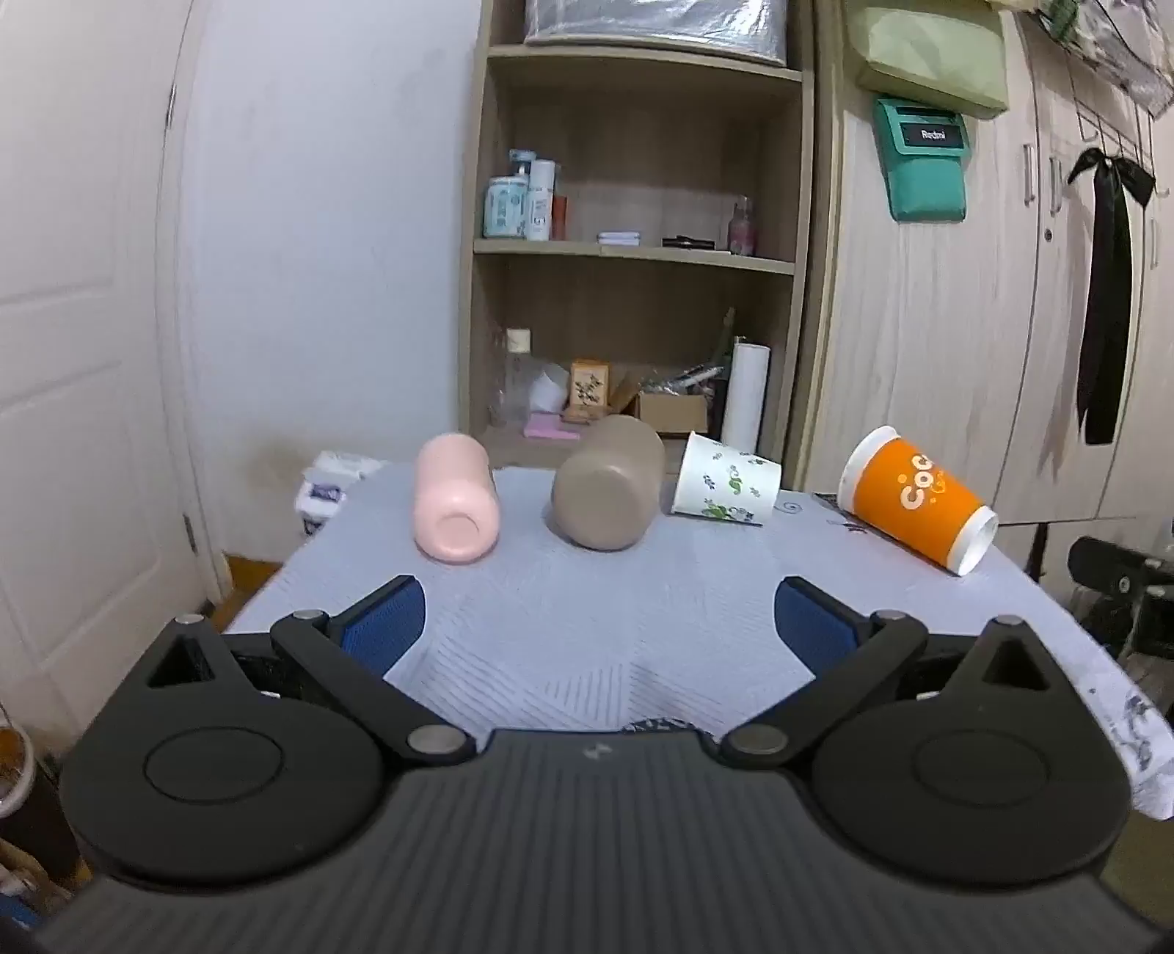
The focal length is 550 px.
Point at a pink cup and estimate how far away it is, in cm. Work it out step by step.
Position in the image: (458, 518)
Edges: (414, 498), (496, 498)
Apparent span = 496 − 414 = 82 px
True span ≈ 5.3 cm
Distance = focal length × true span ÷ apparent span = 550 × 5.3 ÷ 82 = 35.5 cm
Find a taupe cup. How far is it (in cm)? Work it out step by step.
Position in the image: (605, 498)
Edges: (570, 456), (657, 513)
Apparent span = √((657 − 570)² + (513 − 456)²) = 104 px
True span ≈ 7.1 cm
Distance = focal length × true span ÷ apparent span = 550 × 7.1 ÷ 104 = 37.5 cm
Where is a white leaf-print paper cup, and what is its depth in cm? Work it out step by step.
Position in the image: (731, 485)
Edges: (719, 519), (737, 450)
Apparent span = √((737 − 719)² + (519 − 450)²) = 71 px
True span ≈ 5.7 cm
Distance = focal length × true span ÷ apparent span = 550 × 5.7 ÷ 71 = 44.2 cm
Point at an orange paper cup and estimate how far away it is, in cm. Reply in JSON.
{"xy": [890, 485], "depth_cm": 41.0}
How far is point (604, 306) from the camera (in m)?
1.014
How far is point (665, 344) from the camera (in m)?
1.033
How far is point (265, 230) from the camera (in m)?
1.032
